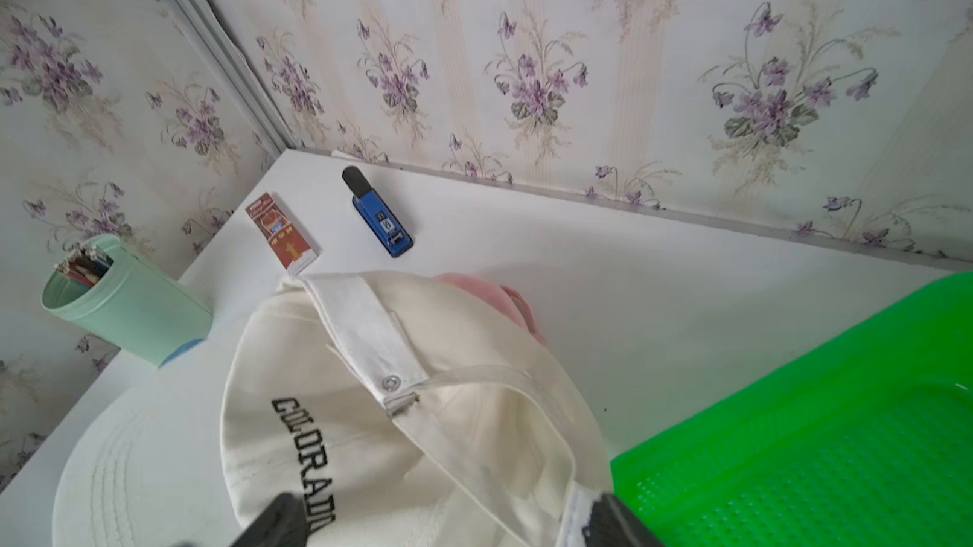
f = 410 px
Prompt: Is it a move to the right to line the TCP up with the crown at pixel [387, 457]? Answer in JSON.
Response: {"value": false}

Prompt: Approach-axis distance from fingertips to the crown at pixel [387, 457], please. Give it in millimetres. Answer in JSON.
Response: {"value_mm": 88}

